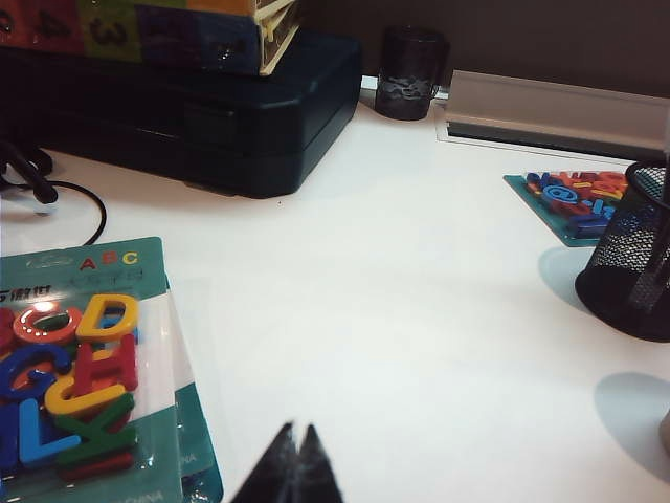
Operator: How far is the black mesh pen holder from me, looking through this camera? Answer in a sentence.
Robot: It's roughly 0.331 metres from the lens.
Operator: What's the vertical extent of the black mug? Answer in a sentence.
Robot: It's 0.097 metres tall.
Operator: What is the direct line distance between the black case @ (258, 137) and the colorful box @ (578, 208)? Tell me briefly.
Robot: Somewhere around 0.305 metres.
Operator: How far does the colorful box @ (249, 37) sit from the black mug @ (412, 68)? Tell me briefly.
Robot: Straight line: 0.255 metres.
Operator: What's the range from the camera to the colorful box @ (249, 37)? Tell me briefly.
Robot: About 0.406 metres.
